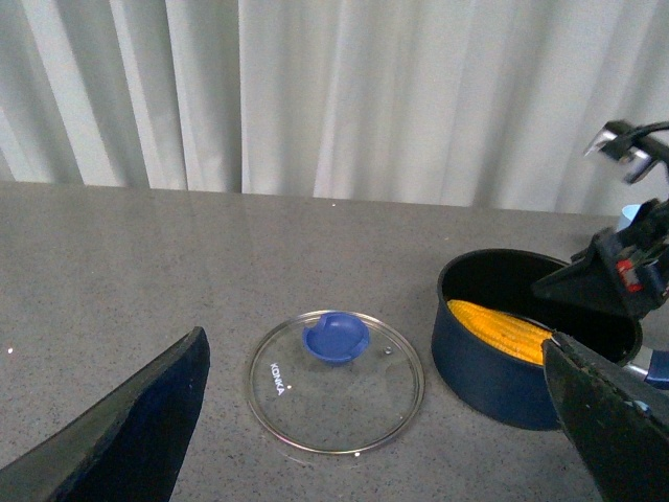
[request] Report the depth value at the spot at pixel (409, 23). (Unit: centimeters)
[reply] 59.6
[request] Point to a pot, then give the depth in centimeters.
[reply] (491, 382), 34.3 centimeters
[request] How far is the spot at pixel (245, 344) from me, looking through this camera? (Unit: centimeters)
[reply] 43.8
